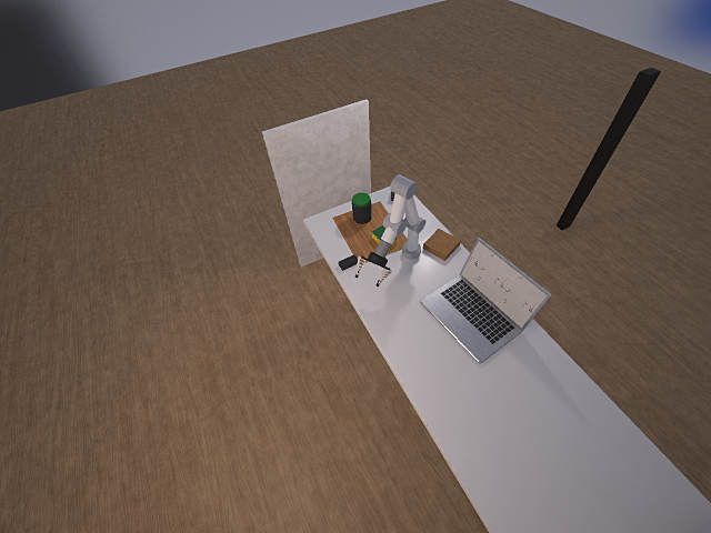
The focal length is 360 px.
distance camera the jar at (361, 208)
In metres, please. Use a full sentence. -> The jar at (361, 208) is at a depth of 1.56 metres.
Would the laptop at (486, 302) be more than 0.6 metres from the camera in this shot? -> yes
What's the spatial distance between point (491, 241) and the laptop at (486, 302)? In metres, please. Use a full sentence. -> The distance separating point (491, 241) and the laptop at (486, 302) is roughly 1.33 metres.
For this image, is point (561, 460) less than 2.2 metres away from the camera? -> yes
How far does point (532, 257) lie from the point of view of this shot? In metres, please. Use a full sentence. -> From the lens, point (532, 257) is about 2.43 metres away.
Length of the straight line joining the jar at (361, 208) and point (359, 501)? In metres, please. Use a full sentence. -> The direct distance between the jar at (361, 208) and point (359, 501) works out to 1.33 metres.
